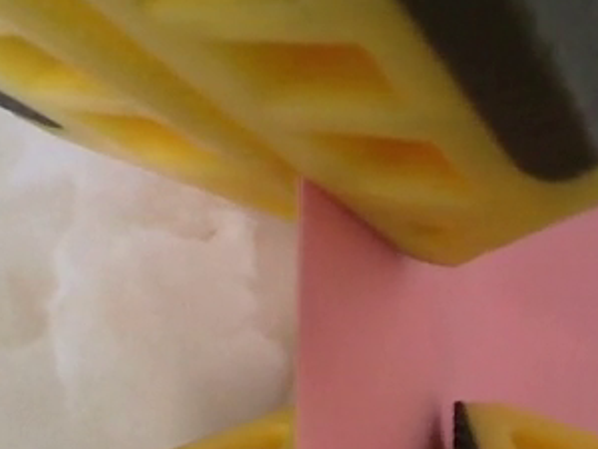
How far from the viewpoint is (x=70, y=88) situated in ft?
0.209

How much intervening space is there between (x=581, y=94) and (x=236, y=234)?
3.36 inches

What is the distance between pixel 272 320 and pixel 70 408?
29 millimetres

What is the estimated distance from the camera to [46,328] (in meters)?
0.113

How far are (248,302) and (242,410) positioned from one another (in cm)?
1.5

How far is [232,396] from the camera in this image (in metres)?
0.115

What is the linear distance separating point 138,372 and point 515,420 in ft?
0.176

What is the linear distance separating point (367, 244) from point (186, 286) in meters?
0.049

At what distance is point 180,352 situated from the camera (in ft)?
0.378

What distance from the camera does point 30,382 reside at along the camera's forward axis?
111mm

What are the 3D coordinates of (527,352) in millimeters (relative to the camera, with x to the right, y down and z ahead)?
(33, 18, 112)

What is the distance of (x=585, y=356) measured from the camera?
11.8cm

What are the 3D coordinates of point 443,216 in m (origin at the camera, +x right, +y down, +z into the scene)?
(0.012, -0.001, 0.063)

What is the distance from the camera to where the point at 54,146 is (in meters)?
0.119

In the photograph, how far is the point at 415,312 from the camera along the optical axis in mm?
86

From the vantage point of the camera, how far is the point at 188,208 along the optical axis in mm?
120

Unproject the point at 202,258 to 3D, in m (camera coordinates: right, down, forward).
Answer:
(-0.014, 0.005, 0.119)

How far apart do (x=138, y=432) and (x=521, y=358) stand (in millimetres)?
54
